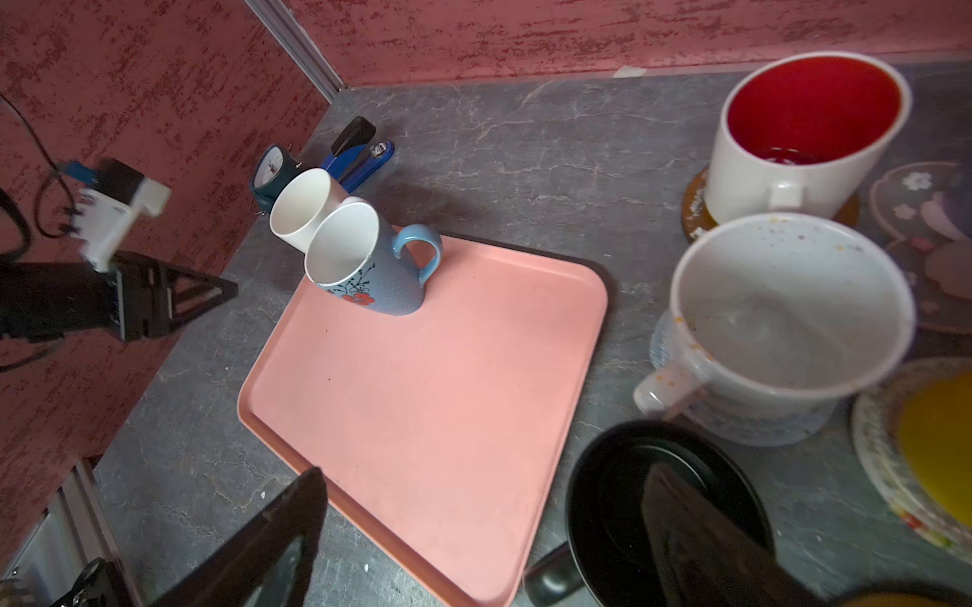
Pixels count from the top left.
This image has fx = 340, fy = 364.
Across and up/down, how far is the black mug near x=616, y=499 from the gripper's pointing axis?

It's 9.4 centimeters right and 13.1 centimeters down in the gripper's frame.

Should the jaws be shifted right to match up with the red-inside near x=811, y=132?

yes

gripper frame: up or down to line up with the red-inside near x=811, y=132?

The gripper should go up.

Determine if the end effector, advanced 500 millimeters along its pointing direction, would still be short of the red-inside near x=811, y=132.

no

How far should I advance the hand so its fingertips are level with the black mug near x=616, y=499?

8.4 centimeters more.

